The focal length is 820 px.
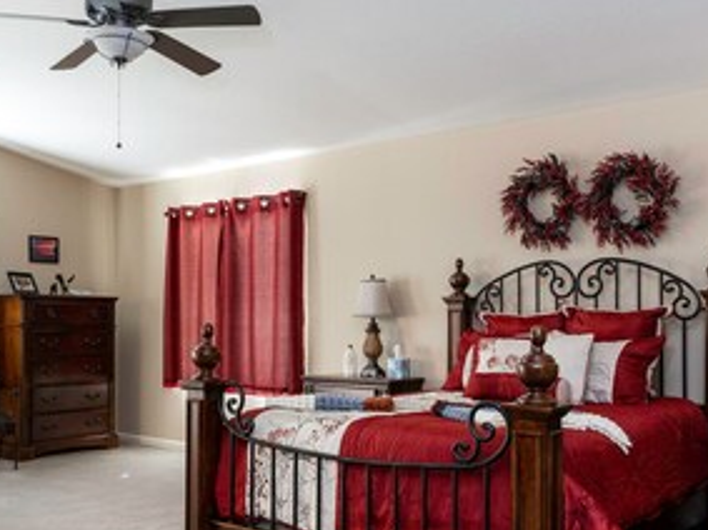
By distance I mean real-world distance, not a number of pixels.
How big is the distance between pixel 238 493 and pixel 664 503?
1733mm

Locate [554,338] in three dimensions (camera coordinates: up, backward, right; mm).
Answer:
(-374, -4071, 992)

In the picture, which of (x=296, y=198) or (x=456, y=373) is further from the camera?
(x=296, y=198)

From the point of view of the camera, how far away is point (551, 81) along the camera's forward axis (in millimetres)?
4521

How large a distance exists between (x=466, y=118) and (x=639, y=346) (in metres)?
1.93

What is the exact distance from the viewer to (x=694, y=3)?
3.60 m

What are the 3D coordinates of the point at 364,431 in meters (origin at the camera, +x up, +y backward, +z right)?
(-0.60, -2.92, 0.04)

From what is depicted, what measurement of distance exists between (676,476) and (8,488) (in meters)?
4.09

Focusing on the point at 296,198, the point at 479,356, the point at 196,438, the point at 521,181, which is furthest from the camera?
the point at 296,198

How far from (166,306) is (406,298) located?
2.38m

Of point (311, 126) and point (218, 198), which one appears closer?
point (311, 126)

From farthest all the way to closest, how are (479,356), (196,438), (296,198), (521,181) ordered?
(296,198)
(521,181)
(479,356)
(196,438)

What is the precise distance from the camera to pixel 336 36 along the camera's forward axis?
13.8 ft

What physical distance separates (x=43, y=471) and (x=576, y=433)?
4.34 metres

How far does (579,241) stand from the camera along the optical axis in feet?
15.8

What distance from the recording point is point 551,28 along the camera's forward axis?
393 centimetres

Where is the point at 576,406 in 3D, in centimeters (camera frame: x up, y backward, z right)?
(-65, -372, 102)

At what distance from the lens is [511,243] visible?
508 centimetres

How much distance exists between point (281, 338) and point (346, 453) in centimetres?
327

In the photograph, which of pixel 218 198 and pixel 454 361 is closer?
pixel 454 361

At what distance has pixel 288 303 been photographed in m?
6.11

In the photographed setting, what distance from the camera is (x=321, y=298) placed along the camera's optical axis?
610cm

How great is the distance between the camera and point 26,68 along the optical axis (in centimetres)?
501
